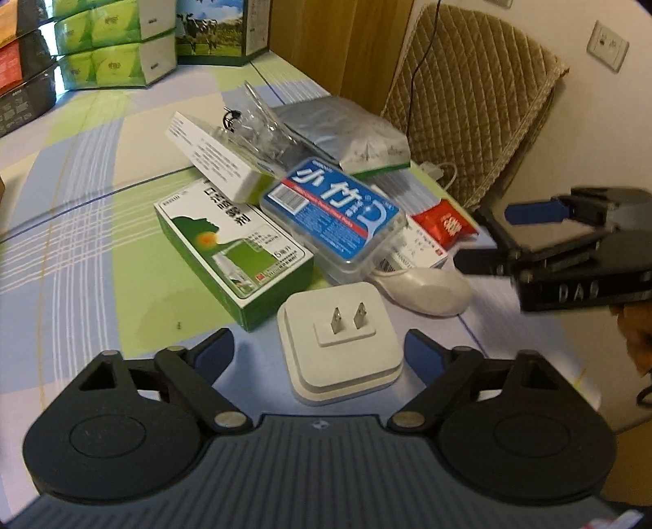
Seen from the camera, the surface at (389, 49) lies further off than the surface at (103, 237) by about 53.6 cm.
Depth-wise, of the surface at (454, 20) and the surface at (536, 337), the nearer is the surface at (536, 337).
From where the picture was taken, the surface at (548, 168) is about 53.5 cm away.
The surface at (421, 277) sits 18.4 cm from the camera.
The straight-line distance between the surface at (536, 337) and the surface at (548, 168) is 56.3 cm.
